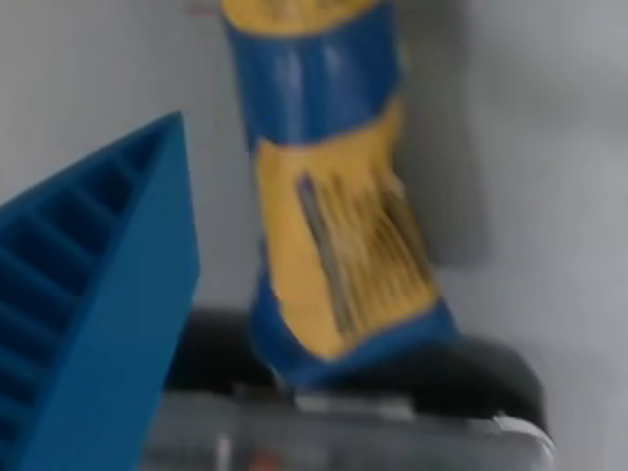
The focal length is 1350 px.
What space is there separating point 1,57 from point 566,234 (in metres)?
0.123

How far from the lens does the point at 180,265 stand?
151 millimetres

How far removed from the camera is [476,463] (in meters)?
0.299

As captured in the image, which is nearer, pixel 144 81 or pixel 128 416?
pixel 128 416

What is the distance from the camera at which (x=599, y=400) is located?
311 millimetres

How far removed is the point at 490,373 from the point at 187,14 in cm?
10.6

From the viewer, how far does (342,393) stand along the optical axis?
0.301 m

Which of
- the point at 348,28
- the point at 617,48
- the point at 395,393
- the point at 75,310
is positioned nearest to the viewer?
the point at 75,310

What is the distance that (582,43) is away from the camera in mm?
269

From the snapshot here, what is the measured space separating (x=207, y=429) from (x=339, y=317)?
0.049 meters

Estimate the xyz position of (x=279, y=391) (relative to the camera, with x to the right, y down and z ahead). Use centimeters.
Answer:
(-0.7, 3.4, 30.2)

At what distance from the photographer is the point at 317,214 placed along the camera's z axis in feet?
0.838

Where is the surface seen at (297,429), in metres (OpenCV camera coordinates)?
(-0.003, 0.042, 0.300)

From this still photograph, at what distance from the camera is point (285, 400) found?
0.301m

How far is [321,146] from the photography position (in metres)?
0.248

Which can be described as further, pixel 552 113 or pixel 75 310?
pixel 552 113

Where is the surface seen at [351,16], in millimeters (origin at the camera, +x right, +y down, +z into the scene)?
(6, -38, 237)

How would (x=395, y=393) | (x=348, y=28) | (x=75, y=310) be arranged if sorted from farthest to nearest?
(x=395, y=393) > (x=348, y=28) > (x=75, y=310)

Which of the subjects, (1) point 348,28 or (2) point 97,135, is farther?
(2) point 97,135

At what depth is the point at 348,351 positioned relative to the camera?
10.85 inches

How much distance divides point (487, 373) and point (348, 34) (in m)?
0.103

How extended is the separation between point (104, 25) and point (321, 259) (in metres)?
0.066
